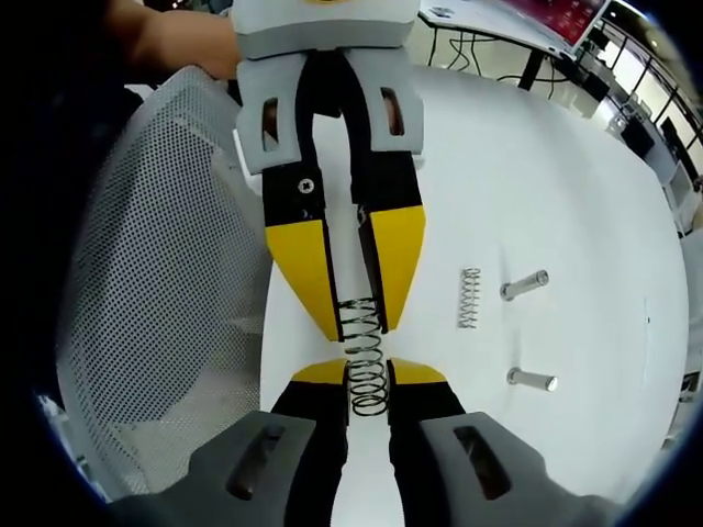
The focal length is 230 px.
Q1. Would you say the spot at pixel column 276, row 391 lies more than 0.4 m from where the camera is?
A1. no

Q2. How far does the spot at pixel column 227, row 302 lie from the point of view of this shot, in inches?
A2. 8.2 in

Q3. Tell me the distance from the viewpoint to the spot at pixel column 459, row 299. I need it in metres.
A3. 0.186 m

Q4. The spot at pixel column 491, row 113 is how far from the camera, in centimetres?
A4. 26.8 cm

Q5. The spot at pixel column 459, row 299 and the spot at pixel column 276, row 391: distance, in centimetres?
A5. 17.7 cm

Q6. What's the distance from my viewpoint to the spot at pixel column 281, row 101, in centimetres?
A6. 7.3 cm

